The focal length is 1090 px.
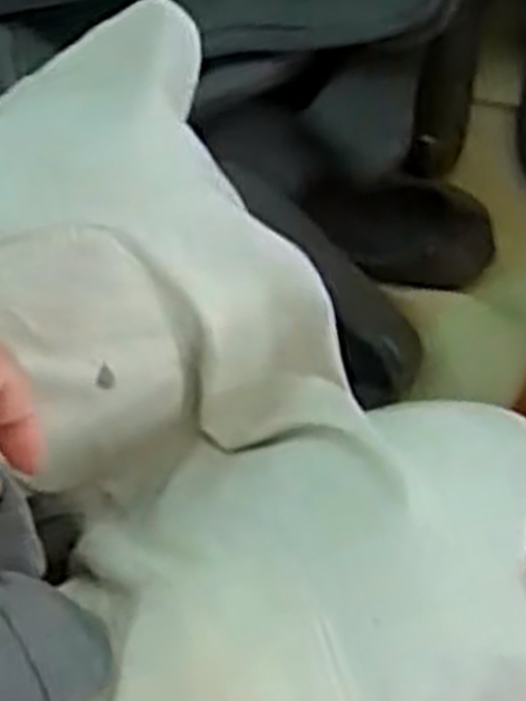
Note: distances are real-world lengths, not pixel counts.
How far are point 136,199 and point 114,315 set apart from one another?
4.5cm

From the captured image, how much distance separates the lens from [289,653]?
36.8 centimetres

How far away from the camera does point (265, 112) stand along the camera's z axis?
30.92 inches

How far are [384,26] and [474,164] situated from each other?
7.26 inches

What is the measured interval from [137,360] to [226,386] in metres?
0.056

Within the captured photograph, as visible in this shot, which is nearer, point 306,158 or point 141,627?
point 141,627

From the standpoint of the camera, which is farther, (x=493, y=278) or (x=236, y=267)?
(x=493, y=278)

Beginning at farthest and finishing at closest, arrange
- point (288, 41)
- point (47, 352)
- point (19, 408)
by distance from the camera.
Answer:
point (288, 41) → point (47, 352) → point (19, 408)

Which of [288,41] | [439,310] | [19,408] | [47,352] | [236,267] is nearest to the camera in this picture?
[19,408]

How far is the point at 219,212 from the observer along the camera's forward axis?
43.6 cm

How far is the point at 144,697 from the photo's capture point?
1.173ft

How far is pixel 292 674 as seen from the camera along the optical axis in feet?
1.205

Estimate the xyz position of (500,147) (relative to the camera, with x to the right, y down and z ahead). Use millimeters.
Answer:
(190, -164, 885)

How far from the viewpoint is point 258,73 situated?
0.749 metres

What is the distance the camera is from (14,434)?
14.21 inches

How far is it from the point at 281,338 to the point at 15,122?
148 millimetres

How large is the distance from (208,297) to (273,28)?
362 millimetres

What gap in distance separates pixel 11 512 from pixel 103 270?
0.098 metres

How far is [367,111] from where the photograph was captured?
76.0 centimetres

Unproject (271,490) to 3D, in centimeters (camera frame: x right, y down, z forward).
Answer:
(0.3, 5.3, 41.7)

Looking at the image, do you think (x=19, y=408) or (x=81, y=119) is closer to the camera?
(x=19, y=408)

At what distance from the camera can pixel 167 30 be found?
0.462 metres

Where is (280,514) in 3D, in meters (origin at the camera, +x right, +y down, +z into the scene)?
(0.006, 0.059, 0.401)
